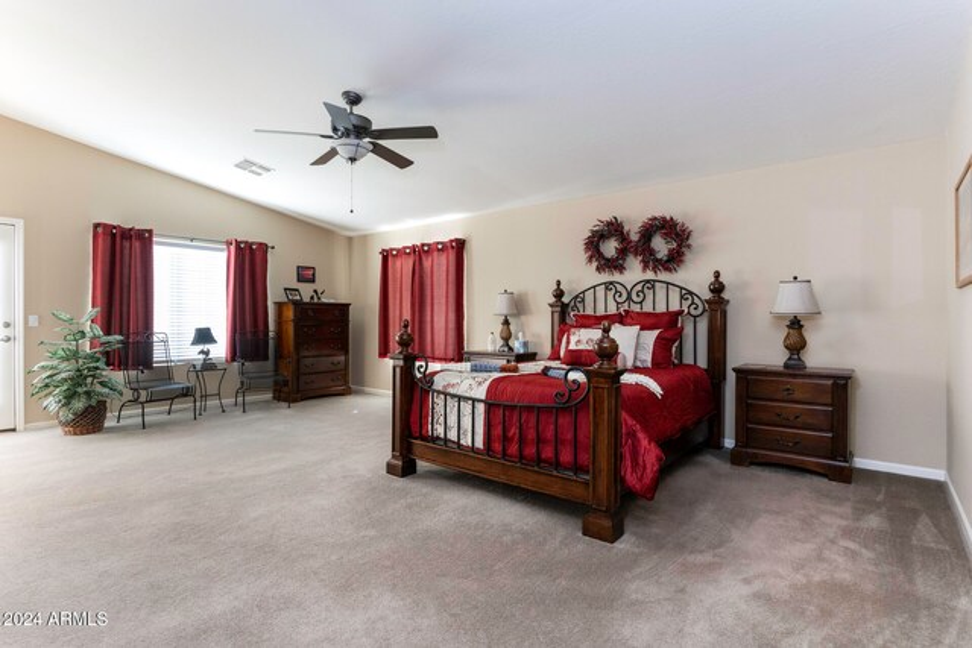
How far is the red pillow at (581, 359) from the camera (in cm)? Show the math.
Endpoints: (561, 358), (598, 358)
Real span ~ 29.1 cm
Span in the image = 598 - 561 = 37 px
Focal length ~ 500 px
Distance = focal length * real span / span in the image = 500 * 29.1 / 37 = 393.2 cm
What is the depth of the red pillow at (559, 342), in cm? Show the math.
Endpoints: (566, 323), (553, 360)
Real span ~ 36.6 cm
Span in the image = sqrt((566 - 553)**2 + (360 - 323)**2) = 39 px
Distance = focal length * real span / span in the image = 500 * 36.6 / 39 = 469.2 cm
